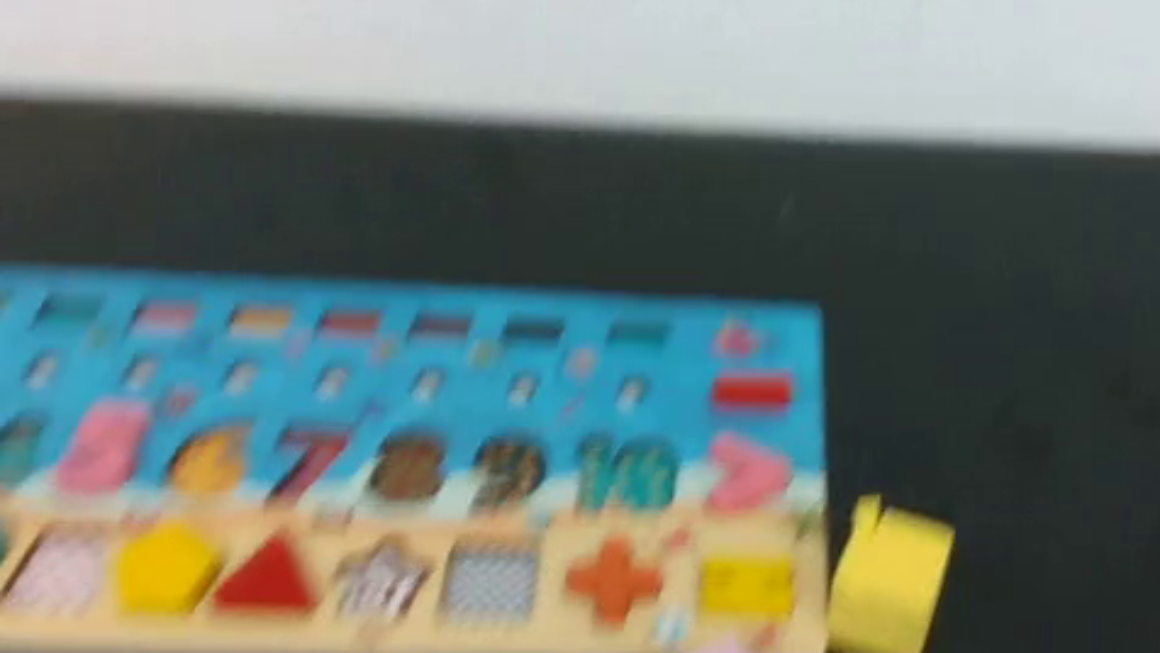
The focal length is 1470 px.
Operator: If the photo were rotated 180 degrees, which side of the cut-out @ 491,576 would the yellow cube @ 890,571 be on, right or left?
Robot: Left
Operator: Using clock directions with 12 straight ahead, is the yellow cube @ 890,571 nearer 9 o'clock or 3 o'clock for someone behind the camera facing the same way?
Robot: 3 o'clock
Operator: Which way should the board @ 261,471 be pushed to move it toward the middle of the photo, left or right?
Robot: Right
